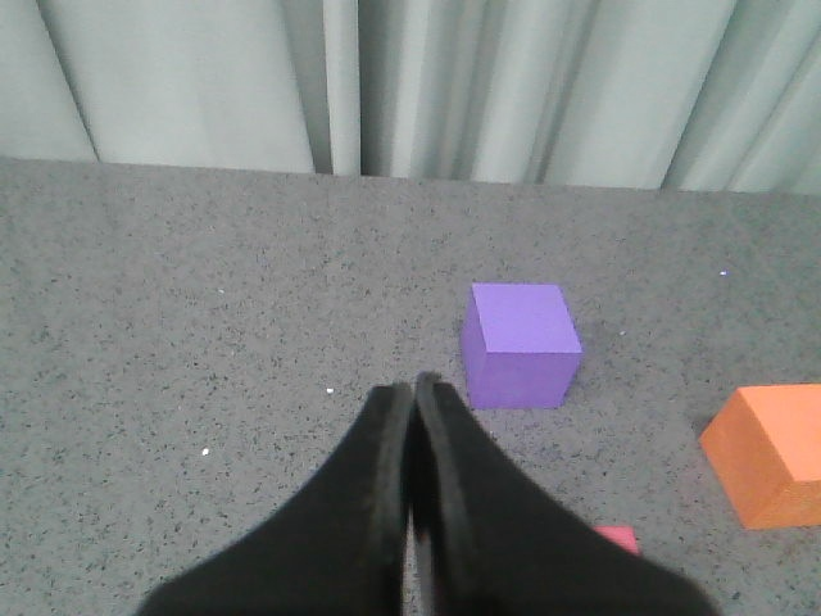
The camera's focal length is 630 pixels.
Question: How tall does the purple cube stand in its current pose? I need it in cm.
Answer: 6.0 centimeters.

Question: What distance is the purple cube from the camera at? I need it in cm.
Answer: 38.9 centimeters.

